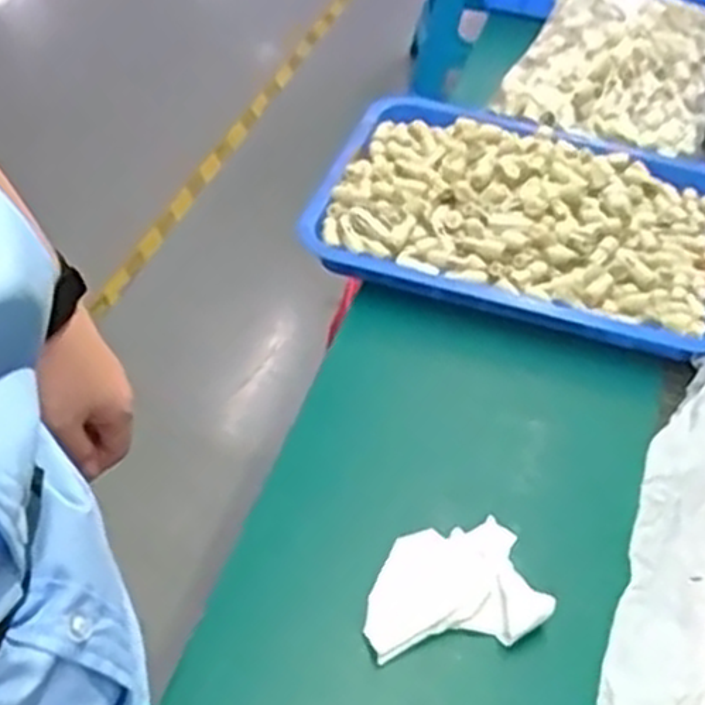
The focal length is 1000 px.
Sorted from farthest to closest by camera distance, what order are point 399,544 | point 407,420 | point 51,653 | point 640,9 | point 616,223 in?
point 640,9 → point 616,223 → point 407,420 → point 399,544 → point 51,653

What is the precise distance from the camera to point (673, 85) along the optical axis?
49.34 inches

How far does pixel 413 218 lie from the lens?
1.030m

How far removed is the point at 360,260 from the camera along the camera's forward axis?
0.991 metres

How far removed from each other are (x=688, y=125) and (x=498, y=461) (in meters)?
0.593

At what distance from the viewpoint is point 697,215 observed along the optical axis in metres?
1.123

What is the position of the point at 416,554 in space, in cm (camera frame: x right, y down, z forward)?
(4.9, 15.4, 75.0)

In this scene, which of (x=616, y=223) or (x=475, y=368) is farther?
(x=616, y=223)

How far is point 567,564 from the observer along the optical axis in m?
0.758

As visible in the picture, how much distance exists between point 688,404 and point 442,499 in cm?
26.5

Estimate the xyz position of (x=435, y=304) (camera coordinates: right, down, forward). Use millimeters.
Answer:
(81, -45, 983)

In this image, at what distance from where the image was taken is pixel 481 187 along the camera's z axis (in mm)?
1073

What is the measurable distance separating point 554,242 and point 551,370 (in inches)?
5.72

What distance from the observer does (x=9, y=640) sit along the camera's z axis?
13.60 inches

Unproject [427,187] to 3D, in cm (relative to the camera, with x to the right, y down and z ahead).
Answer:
(7.9, -17.0, 107.2)

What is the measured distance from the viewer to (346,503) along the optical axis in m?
0.783

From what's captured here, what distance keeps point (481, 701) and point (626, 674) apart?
0.107 m

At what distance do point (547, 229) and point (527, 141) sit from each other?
0.640ft

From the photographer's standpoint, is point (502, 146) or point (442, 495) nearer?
point (442, 495)

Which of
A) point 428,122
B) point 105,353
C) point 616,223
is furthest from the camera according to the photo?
point 428,122

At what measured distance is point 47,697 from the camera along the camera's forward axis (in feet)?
1.148

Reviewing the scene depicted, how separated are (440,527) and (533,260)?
33.8cm

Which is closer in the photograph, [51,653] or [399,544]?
[51,653]
